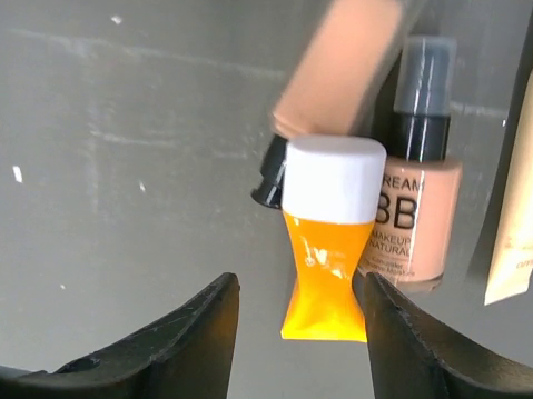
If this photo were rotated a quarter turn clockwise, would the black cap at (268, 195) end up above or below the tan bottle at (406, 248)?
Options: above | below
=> above
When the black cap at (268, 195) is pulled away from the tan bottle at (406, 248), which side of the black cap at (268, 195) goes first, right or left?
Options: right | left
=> left
